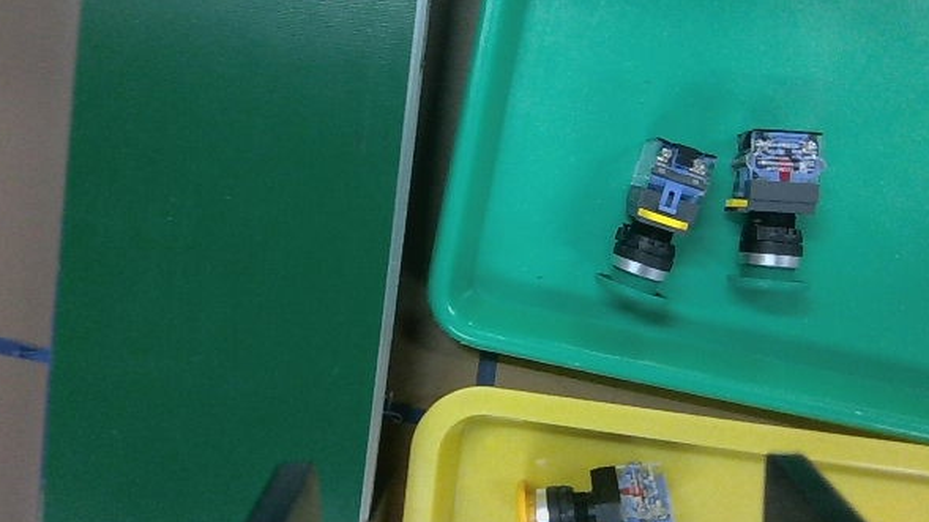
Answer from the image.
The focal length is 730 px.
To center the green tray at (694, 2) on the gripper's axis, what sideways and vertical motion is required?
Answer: Right 9.5 cm; up 14.5 cm
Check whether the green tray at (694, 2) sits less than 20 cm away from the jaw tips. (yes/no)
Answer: No
